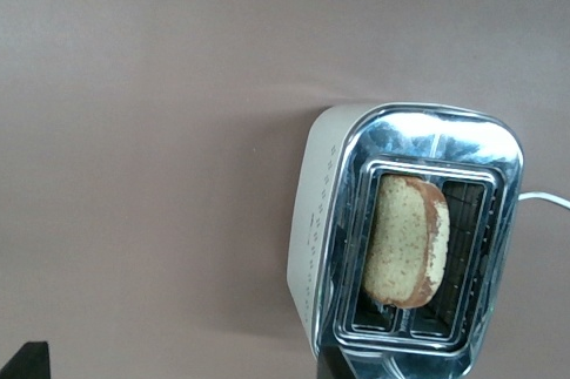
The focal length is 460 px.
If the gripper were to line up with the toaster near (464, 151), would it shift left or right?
right
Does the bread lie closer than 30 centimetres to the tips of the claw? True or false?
true
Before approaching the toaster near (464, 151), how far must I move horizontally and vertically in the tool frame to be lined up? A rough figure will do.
21 centimetres right, 7 centimetres up
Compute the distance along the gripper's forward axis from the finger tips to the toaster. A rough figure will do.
~20 centimetres
